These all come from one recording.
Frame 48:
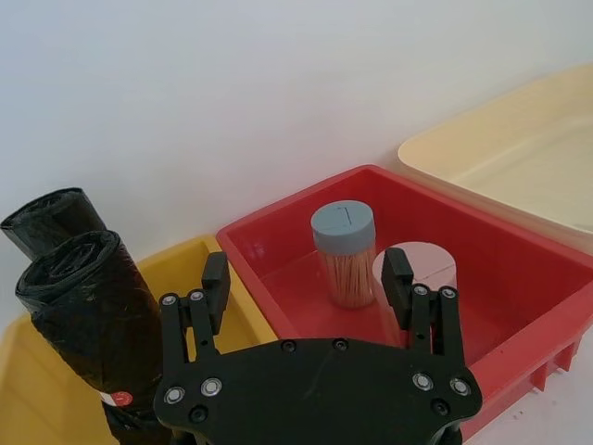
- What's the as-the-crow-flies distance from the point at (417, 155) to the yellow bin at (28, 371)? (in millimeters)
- 415 mm
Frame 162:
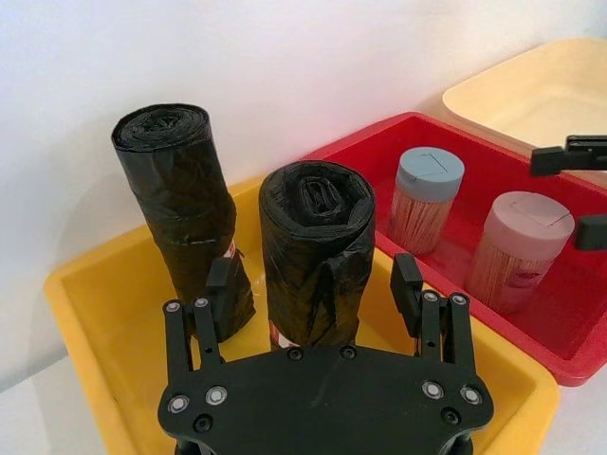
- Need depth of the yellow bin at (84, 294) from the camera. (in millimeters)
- 247 mm
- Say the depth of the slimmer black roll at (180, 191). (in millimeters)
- 178 mm
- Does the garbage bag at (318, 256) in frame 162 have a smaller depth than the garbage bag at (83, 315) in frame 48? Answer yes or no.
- yes
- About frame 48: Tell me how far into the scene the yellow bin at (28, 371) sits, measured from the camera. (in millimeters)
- 277 mm
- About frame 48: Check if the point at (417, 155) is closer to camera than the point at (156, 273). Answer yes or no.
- no
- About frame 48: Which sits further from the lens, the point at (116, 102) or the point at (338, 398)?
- the point at (116, 102)
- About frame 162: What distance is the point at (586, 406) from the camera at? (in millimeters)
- 235 mm
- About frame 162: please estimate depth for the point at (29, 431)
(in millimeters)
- 226 mm
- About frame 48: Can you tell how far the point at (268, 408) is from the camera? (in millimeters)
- 100 mm
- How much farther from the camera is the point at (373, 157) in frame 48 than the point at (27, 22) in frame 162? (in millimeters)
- 241 mm
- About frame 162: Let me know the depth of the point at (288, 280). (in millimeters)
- 136 mm
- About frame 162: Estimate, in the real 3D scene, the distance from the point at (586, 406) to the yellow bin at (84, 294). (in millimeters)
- 333 mm
